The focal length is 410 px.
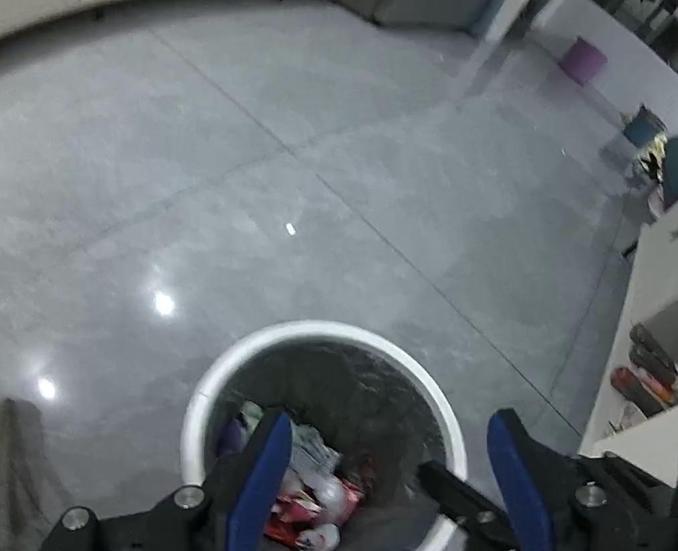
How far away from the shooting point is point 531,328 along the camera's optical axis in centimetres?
84.8

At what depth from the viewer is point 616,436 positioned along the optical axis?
1.636ft

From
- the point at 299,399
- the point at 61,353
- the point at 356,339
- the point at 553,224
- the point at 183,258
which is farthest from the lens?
the point at 553,224

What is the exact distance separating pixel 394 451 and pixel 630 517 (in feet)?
1.257

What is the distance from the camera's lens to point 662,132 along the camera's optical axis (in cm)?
213.1

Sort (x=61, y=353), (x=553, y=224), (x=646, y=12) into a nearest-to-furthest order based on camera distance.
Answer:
(x=61, y=353)
(x=553, y=224)
(x=646, y=12)

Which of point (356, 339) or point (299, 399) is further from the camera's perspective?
point (299, 399)

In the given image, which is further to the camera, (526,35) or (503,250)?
(526,35)

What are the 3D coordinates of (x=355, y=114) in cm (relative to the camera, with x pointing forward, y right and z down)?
(110.3, 3.7, -45.6)

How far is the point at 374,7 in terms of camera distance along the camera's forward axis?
61.90 inches

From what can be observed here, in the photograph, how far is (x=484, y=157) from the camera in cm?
122.0

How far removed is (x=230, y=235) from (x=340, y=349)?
42.3 centimetres

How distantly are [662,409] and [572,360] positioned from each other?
0.267 metres

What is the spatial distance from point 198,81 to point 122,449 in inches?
35.80

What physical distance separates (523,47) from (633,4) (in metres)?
1.335

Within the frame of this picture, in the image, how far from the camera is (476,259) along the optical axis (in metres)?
0.912

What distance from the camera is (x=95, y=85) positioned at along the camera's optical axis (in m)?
0.861

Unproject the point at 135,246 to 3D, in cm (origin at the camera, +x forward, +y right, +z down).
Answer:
(65.5, -35.7, -5.6)

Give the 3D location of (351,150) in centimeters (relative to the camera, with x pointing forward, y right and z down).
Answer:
(99.3, 2.6, -31.1)

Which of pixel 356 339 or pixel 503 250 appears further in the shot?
pixel 503 250

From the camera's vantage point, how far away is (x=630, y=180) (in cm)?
179.9

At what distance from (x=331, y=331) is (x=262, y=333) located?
66mm

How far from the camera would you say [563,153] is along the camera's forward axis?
1.550 meters
